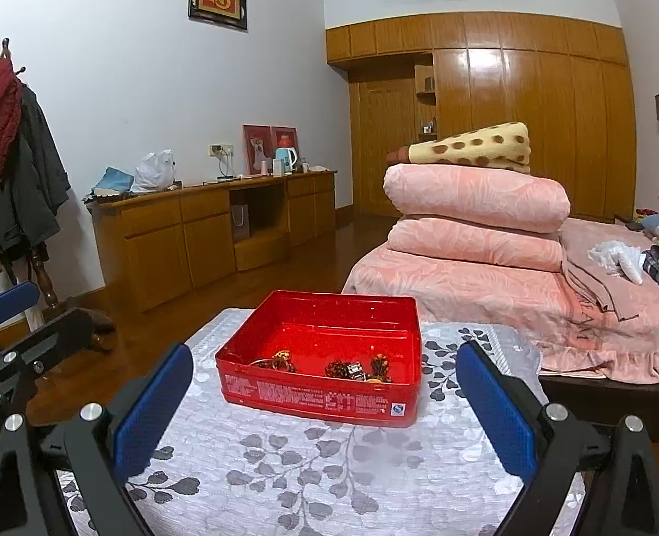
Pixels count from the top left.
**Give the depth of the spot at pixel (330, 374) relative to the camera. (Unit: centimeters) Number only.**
43

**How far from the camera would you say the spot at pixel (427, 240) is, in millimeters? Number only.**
1041

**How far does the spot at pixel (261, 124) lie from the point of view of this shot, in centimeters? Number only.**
269

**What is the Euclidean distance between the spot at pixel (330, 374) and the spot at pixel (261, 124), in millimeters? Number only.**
2757

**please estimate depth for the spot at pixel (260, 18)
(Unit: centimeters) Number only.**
235

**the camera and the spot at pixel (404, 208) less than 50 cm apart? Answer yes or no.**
no

